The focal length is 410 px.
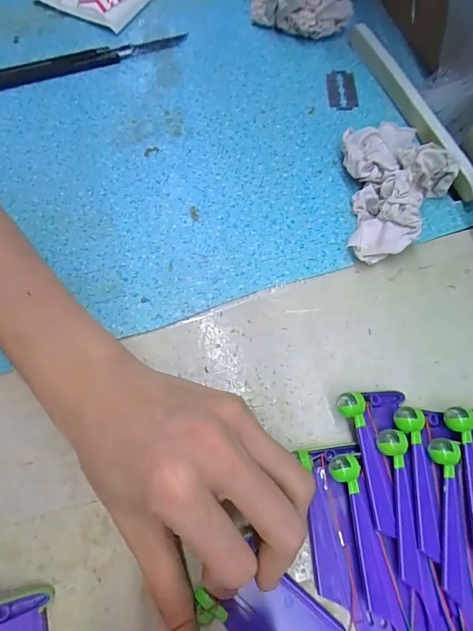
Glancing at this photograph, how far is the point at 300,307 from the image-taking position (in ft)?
0.825

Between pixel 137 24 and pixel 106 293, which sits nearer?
pixel 106 293

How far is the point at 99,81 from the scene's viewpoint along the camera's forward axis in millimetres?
326

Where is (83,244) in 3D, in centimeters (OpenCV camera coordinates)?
(-10.2, -4.7, 27.1)

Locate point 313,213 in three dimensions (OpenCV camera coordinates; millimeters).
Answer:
(52, -68, 274)

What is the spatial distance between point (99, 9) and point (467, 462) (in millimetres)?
421

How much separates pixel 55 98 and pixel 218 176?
0.155 metres

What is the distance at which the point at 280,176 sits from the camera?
0.943ft

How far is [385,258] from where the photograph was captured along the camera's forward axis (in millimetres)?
258

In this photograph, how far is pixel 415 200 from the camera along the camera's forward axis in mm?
248

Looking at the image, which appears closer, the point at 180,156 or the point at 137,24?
the point at 180,156

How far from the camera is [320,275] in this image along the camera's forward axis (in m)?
0.260

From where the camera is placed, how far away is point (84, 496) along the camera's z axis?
8.47 inches

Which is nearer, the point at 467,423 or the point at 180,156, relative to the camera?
the point at 467,423

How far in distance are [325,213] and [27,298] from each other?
190 mm

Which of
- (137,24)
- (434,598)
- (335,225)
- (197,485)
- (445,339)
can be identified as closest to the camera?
(197,485)

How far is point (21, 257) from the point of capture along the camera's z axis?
0.741ft

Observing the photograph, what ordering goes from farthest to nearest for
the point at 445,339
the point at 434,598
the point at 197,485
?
the point at 445,339
the point at 434,598
the point at 197,485

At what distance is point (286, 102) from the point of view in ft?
1.021

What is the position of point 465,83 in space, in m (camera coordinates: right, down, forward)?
(0.152, -0.154, 0.271)

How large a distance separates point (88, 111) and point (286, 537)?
12.52 inches

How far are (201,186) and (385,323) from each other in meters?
0.154

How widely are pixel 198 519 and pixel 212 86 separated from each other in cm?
30.4
